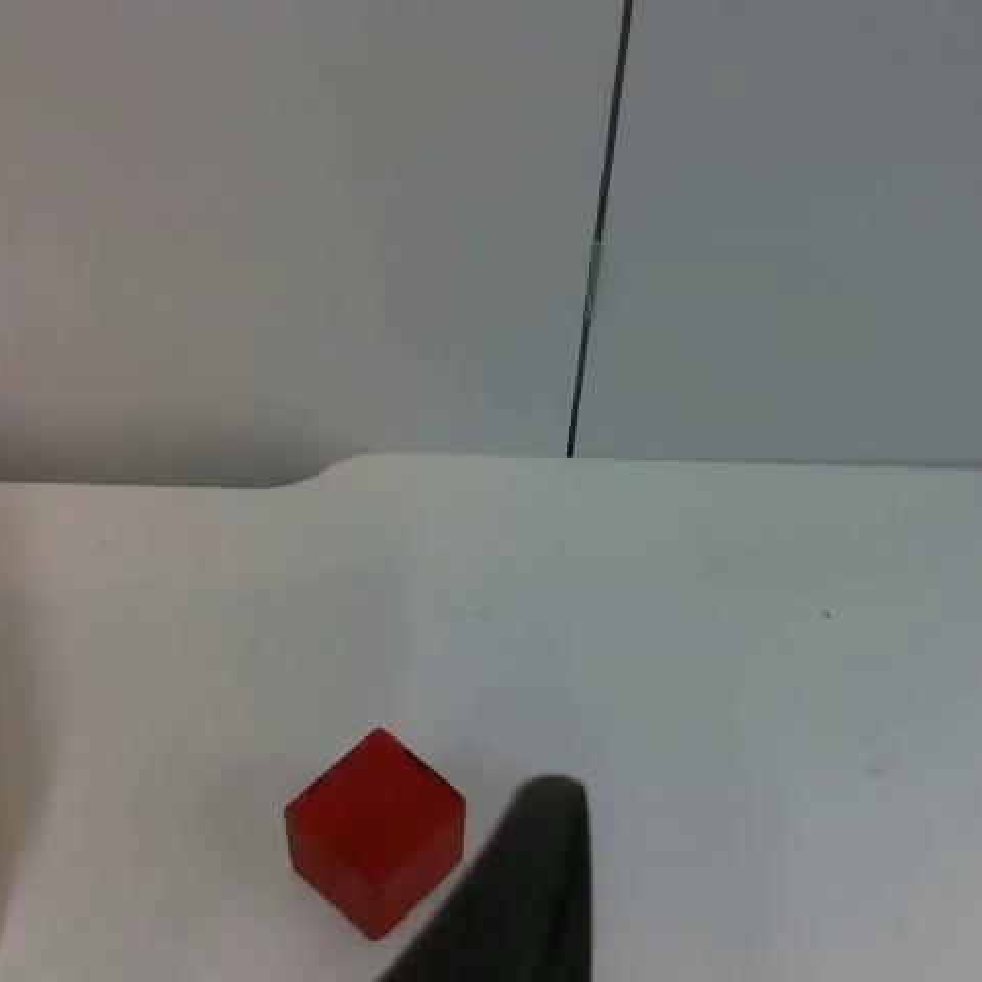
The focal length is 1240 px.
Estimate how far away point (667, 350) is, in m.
0.640
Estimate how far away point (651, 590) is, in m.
0.642
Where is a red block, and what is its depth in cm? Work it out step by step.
Position in the image: (375, 829)
Edges: (318, 890), (435, 772)
Apparent size = sqrt((435 - 318)^2 + (890 - 772)^2) = 166 px
Actual size ≈ 6.5 cm
Distance from the camera = focal length * actual size / apparent size = 1240 * 6.5 / 166 = 48.6 cm
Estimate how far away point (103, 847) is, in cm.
50.3
